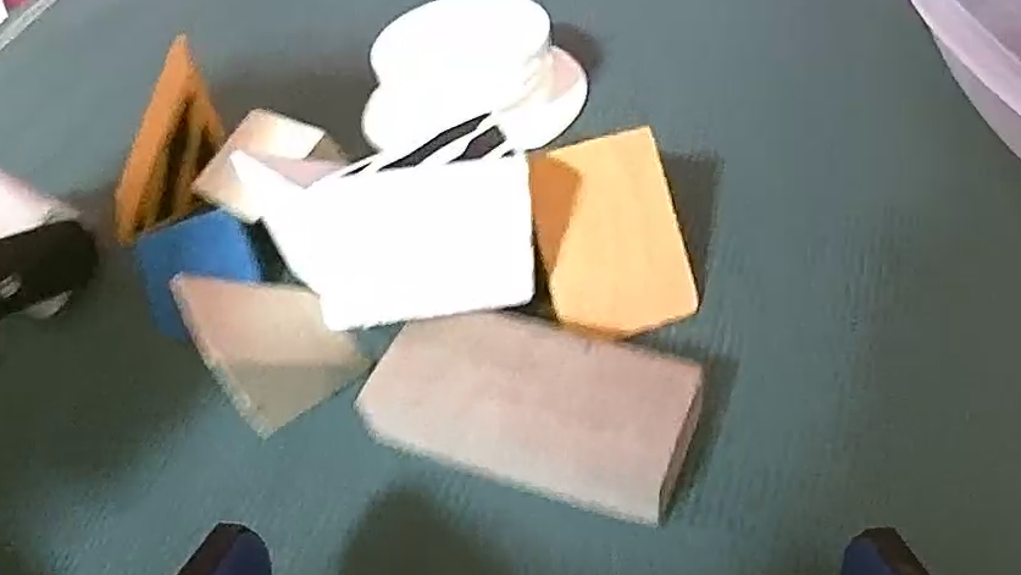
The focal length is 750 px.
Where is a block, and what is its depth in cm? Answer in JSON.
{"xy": [587, 421], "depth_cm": 12.9}
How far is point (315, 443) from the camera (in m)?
0.147
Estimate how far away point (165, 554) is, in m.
0.133
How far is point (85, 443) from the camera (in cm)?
15.2
